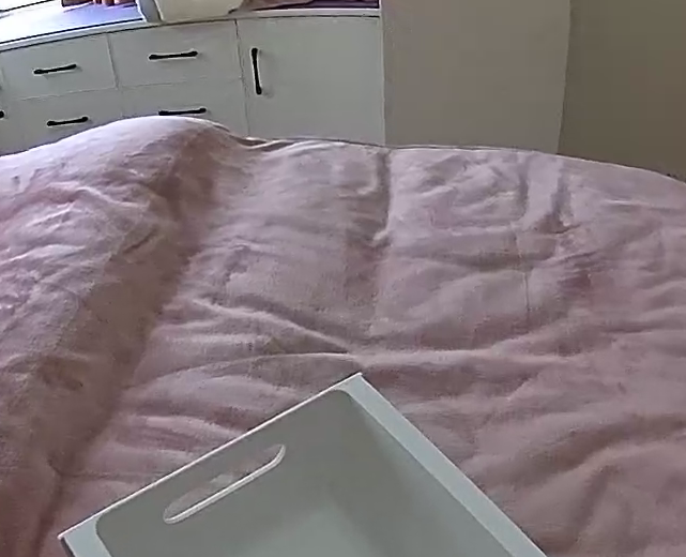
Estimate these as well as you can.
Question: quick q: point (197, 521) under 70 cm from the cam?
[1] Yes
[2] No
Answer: [1]

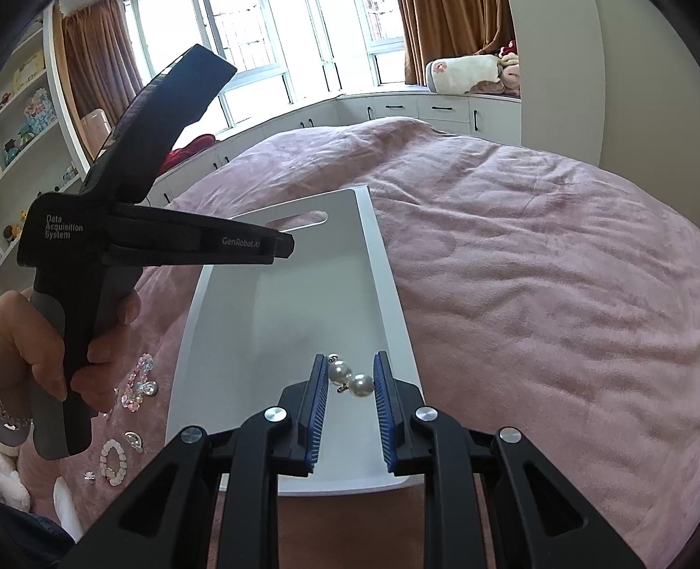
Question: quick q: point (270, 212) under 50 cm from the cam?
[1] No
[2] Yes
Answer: [2]

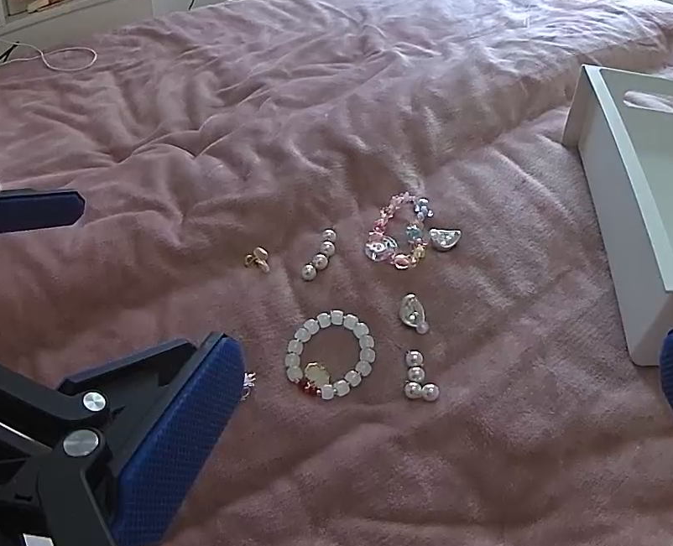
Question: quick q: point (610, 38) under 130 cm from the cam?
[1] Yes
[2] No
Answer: [1]

